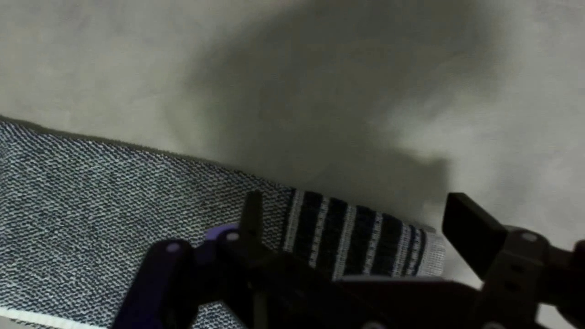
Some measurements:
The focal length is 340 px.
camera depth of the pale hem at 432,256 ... 0.226 m
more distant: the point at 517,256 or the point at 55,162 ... the point at 55,162
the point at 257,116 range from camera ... 0.269 m
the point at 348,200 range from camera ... 0.255 m
